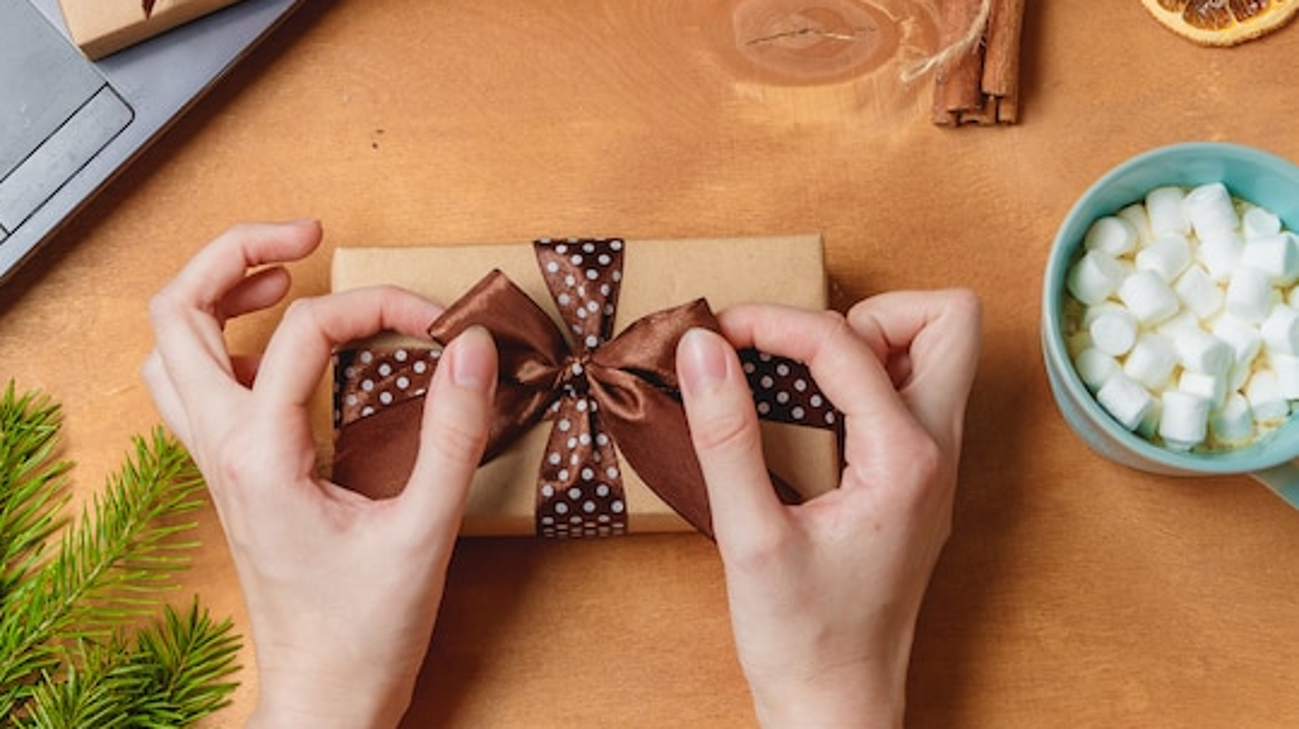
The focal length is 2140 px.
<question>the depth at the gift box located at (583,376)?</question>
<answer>73 cm, roughly.</answer>
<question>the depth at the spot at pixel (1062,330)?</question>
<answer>75 cm, roughly.</answer>
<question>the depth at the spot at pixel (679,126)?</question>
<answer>80 cm, roughly.</answer>
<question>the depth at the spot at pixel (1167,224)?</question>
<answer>75 cm, roughly.</answer>
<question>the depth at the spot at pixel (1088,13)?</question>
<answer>80 cm, roughly.</answer>
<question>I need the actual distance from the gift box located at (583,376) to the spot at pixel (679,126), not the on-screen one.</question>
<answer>Around 12 cm, point to point.</answer>
